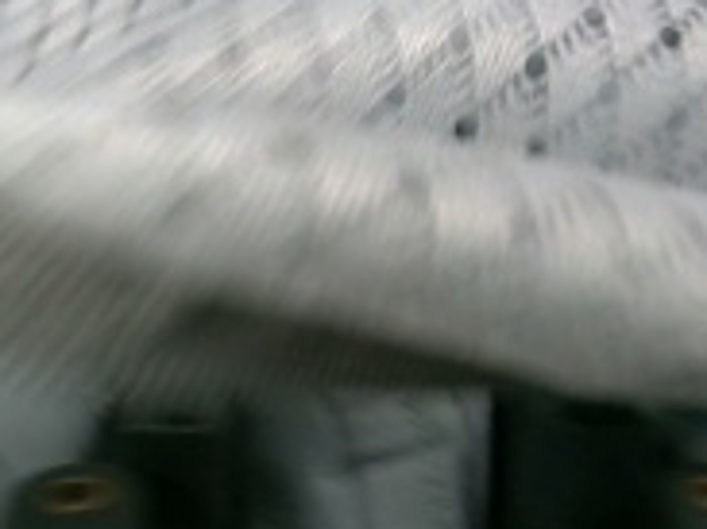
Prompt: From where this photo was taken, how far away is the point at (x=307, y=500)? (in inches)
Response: 3.4 inches

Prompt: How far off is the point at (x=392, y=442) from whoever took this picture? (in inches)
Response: 3.4 inches

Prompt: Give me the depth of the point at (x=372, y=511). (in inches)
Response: 3.4 inches

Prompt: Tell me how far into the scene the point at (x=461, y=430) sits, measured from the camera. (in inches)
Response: 3.4 inches

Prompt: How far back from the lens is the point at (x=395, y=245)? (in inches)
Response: 3.0 inches

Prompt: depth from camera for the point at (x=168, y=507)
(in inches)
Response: 3.0 inches

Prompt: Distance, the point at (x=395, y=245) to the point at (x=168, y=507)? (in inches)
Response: 1.3 inches

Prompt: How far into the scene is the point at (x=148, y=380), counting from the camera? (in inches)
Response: 3.2 inches

